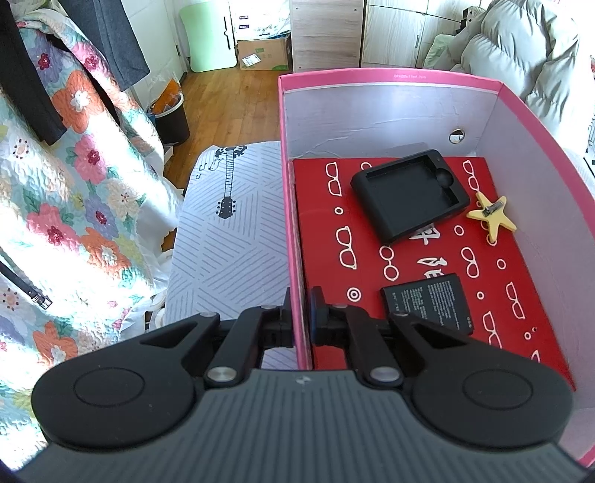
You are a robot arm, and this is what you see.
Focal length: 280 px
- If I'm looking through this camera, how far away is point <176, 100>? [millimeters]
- Depth: 1164 mm.
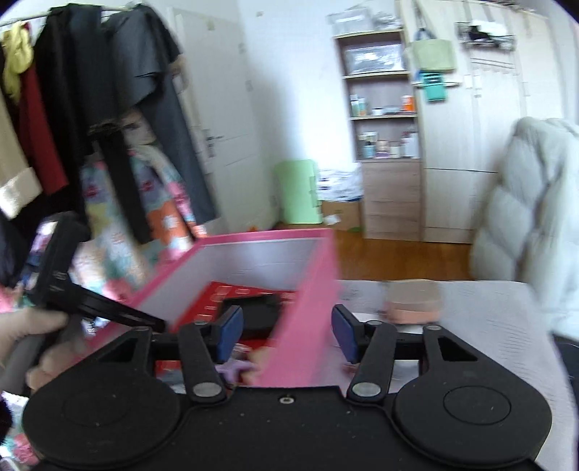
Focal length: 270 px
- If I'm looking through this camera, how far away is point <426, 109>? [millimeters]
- Depth: 1348 mm.
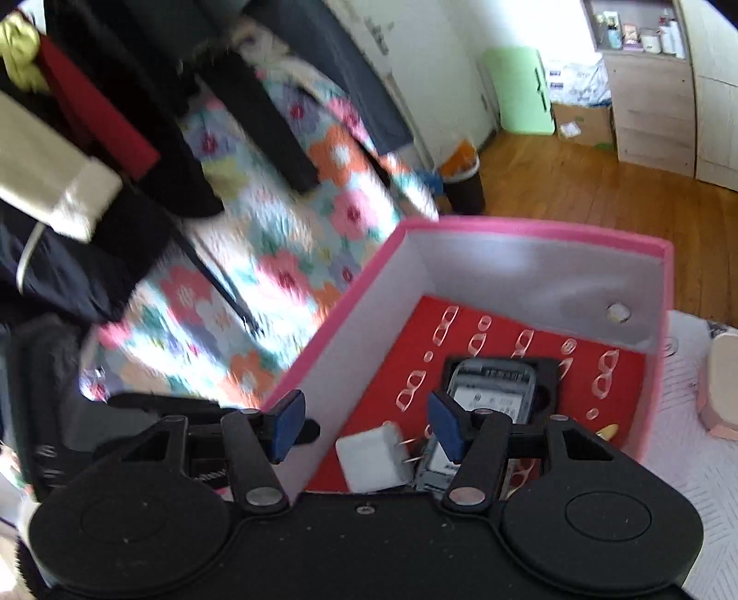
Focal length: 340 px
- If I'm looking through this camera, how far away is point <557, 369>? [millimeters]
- Depth: 207 mm.
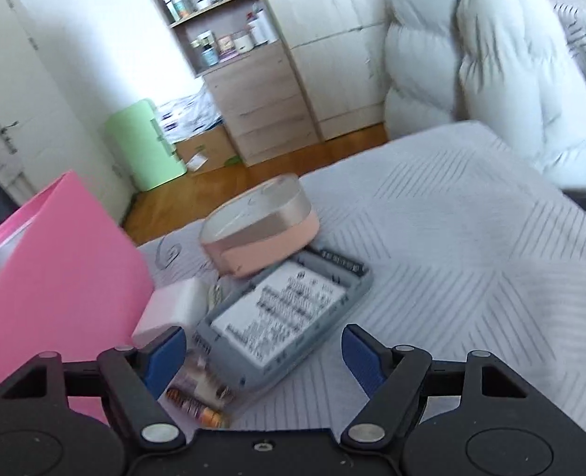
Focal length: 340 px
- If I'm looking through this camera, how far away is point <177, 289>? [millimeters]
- Depth: 197 mm.
